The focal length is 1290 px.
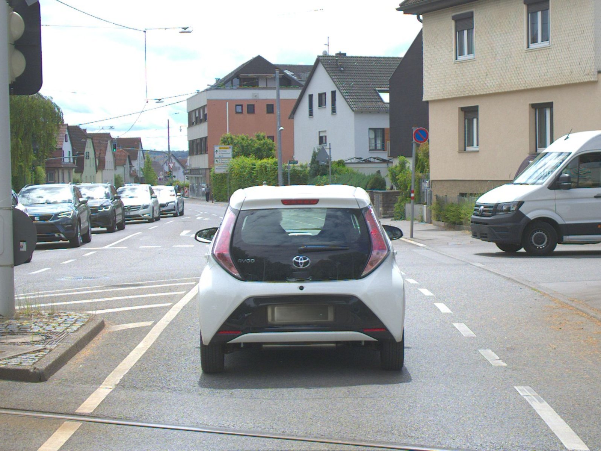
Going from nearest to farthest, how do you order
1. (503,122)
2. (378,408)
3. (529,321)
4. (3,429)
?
(3,429), (378,408), (529,321), (503,122)

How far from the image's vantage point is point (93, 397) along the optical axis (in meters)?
9.23

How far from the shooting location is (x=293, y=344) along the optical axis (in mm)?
9372

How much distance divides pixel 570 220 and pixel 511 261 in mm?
1585

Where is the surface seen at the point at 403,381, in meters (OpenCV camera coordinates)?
(0.78, 1.16, 9.66)

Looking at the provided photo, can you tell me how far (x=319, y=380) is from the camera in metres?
9.91

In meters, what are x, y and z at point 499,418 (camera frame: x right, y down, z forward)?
(1.29, 1.24, 8.36)

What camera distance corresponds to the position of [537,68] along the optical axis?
36.1m

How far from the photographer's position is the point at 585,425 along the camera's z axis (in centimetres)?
812

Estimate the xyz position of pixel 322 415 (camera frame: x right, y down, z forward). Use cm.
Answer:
(15, 125, 849)

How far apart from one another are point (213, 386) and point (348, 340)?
1.11 metres

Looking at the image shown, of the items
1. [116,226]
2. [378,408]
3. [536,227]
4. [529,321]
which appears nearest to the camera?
[378,408]

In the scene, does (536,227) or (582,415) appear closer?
(582,415)

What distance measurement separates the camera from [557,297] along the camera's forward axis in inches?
651

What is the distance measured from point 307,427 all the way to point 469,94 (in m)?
32.1

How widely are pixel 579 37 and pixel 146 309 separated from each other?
22184 mm

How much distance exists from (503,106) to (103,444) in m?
31.5

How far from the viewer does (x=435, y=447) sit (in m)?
7.68

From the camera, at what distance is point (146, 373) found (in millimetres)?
10278

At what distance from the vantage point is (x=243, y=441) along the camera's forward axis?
7.89 meters

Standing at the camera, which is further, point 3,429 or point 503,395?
point 503,395

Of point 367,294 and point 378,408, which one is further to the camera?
point 367,294

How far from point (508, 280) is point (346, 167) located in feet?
188
